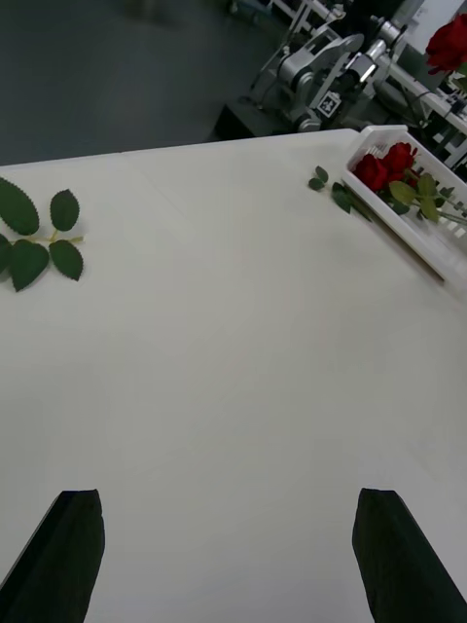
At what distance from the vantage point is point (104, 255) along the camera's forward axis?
15.84 inches

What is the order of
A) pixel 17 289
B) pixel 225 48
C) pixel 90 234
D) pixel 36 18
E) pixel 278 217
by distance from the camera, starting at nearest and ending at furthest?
1. pixel 17 289
2. pixel 90 234
3. pixel 278 217
4. pixel 36 18
5. pixel 225 48

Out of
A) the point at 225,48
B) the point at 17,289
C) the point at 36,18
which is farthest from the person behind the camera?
the point at 225,48

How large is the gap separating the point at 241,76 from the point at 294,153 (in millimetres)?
3057

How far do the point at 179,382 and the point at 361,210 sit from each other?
59.5 cm

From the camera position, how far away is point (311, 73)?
6.517 feet

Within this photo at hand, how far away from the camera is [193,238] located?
1.591 ft

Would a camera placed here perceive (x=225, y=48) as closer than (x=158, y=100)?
No

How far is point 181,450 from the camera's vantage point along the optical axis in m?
0.315

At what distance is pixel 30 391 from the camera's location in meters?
0.289

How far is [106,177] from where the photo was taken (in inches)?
18.77

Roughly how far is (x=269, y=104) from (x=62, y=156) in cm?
151.5

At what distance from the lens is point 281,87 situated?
2.069 meters

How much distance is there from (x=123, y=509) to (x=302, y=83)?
2.208 metres

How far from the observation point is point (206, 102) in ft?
8.733

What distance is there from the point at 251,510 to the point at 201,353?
0.487 feet

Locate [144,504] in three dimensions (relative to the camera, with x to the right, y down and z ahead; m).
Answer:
(-0.064, 0.142, 0.279)

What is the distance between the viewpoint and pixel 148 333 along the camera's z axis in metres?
0.369

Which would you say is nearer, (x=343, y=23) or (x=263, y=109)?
(x=343, y=23)

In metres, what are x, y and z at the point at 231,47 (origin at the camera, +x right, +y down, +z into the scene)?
(-0.003, -2.579, 3.677)

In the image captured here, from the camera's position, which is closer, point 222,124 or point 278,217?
point 278,217

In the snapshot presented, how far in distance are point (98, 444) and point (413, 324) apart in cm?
51.3

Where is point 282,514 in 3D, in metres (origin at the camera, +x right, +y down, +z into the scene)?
(0.044, 0.172, 0.322)
